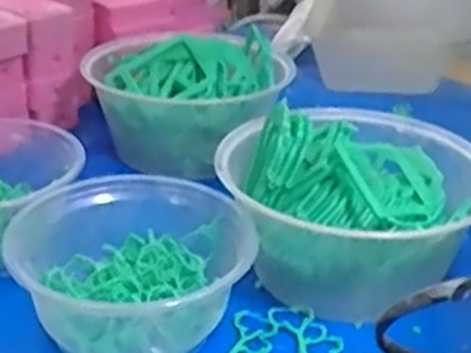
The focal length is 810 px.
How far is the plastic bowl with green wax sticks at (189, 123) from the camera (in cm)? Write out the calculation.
Opposite edges: (79, 71), (295, 71)
Real size ≈ 17.6 cm
Size in the image = 295 − 79 = 216 px
Distance = focal length × real size / size in the image = 810 × 17.6 / 216 = 66.0 cm
